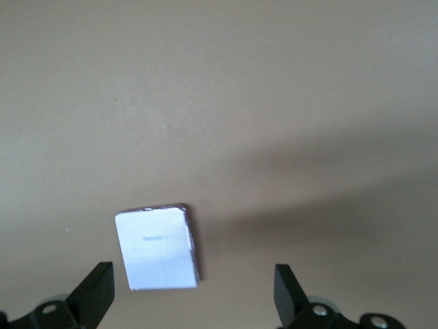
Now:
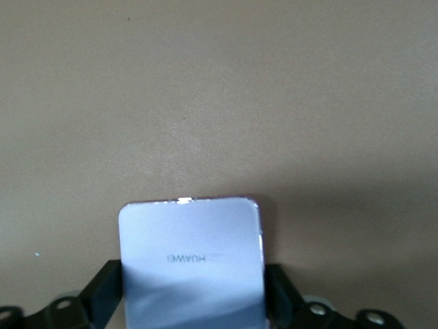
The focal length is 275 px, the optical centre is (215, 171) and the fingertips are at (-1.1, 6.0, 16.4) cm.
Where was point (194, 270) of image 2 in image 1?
[156, 245]
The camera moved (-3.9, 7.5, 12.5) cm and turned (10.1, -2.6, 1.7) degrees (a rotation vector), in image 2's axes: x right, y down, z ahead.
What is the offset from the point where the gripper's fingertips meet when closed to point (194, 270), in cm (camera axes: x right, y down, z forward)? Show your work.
Same point in image 1: (156, 245)
Lens distortion: small
Corrected for the turn = (156, 245) rotated by (-10.1, 2.6, -1.7) degrees = (169, 301)
Shift in y = 301 − 270 = 31 px
Pixels from centre = 301 − 171 = 130 px
Depth = (focal length × move down − pixels from centre × move ahead) ÷ shift = (275 × 7.5 − 130 × 12.5) ÷ 31 = (2062.5 − 1625) ÷ 31 = 437.5 ÷ 31 = 14.1 cm
Right of the camera = (x − centre x) × depth ÷ focal length = (194 − 215) × 14.1 ÷ 275 = -1.1 cm
Down from the camera = (y − centre y) × depth ÷ focal length = (270 − 171) × 14.1 ÷ 275 = 5.1 cm
Offset = (right, down, depth) − fingertips = (-1.1, 5.1, 14.1) − (-1.1, 6.0, 16.4) = (0.0, -0.9, -2.3) cm
Between the fingers? maybe
